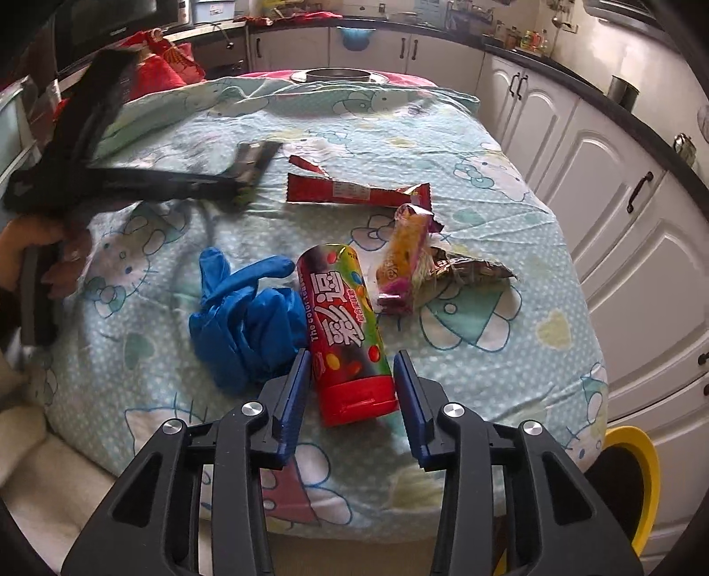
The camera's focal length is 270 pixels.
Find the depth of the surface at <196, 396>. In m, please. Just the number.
0.115
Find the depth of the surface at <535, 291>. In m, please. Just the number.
0.165
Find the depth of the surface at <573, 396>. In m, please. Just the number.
0.122
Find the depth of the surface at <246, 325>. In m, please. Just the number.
0.114
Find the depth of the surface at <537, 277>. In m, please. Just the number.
0.173
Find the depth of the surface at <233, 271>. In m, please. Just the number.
0.159
